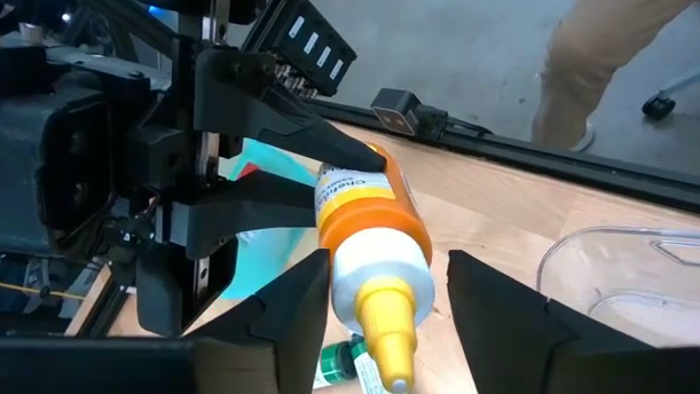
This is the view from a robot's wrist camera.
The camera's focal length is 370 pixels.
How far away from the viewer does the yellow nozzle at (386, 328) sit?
8.6 cm
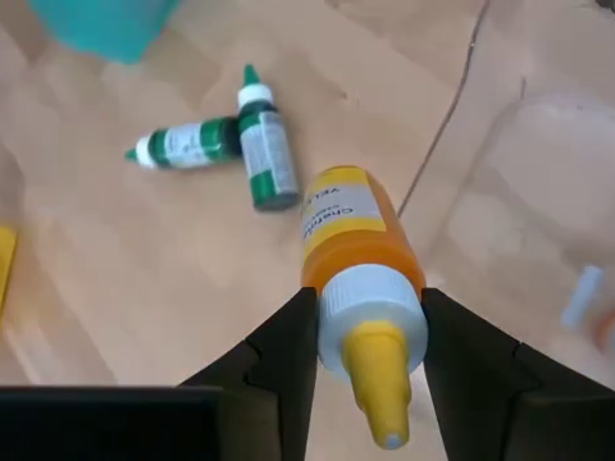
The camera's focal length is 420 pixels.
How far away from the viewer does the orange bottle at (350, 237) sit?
11.1 cm
